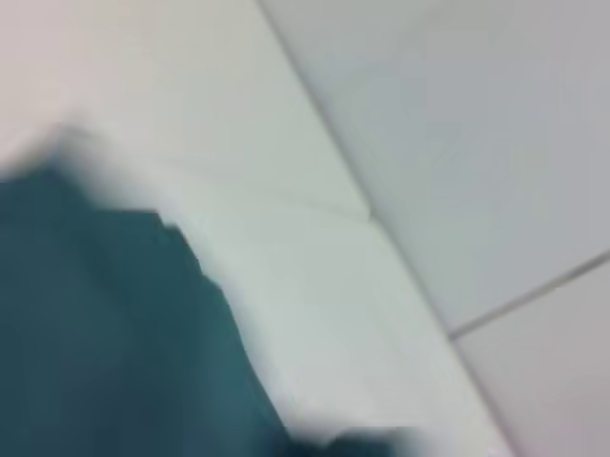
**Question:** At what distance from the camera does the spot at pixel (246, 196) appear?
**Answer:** Around 49.8 centimetres

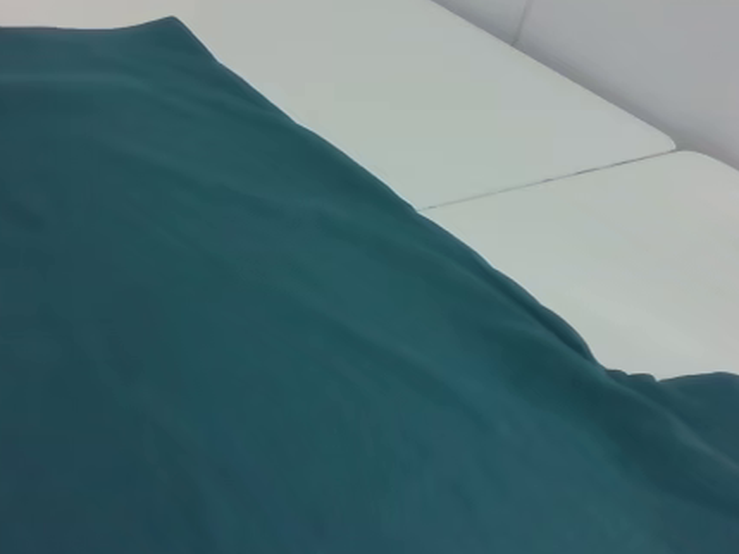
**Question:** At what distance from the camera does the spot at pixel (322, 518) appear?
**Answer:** Around 38.0 centimetres

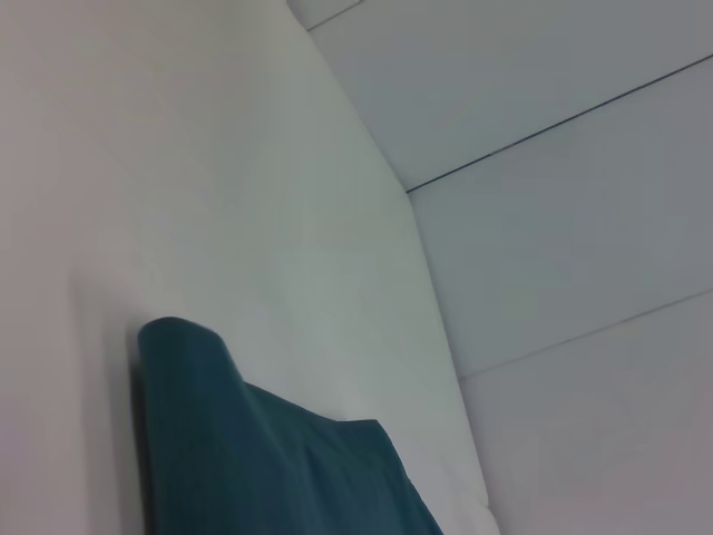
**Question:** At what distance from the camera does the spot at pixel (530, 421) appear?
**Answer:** Around 92.2 centimetres

